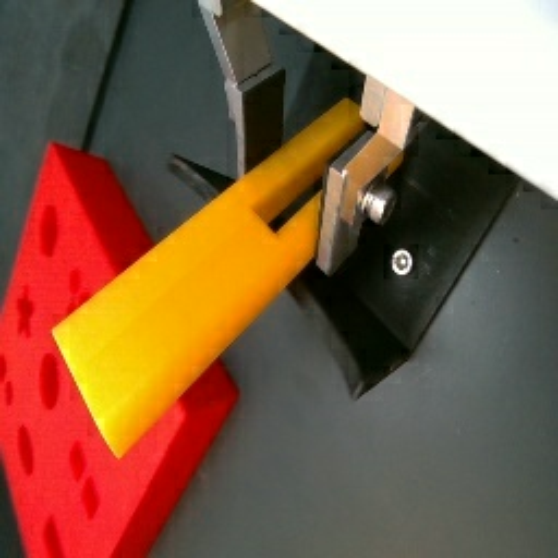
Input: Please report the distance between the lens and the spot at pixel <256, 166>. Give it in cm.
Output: Roughly 15.7 cm from the viewpoint.
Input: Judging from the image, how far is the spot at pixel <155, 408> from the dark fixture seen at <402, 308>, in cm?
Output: Around 12.0 cm.
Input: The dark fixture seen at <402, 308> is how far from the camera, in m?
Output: It's about 0.169 m away.
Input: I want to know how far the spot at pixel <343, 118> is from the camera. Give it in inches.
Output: I'd say 6.9 in.
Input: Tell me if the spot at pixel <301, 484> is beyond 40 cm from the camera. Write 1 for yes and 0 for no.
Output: 0
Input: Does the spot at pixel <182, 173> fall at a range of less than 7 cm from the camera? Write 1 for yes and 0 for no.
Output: 0
